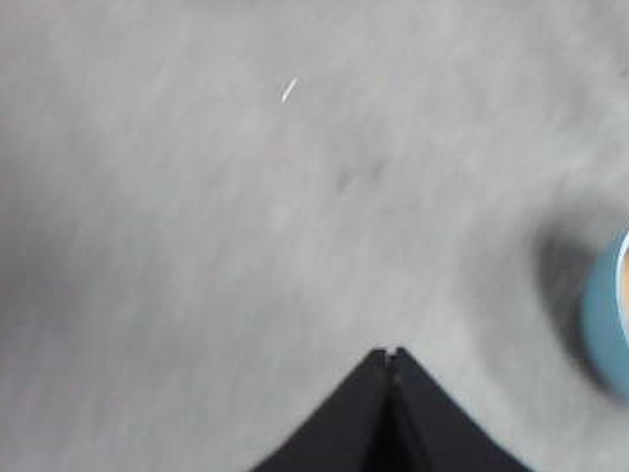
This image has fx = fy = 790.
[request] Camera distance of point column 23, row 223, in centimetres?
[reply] 33.5
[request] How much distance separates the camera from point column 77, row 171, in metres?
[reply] 0.351
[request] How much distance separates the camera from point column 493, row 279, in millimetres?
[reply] 435
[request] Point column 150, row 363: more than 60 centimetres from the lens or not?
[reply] no
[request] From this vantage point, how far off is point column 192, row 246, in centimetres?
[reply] 36.2
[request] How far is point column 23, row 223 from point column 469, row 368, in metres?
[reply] 0.223
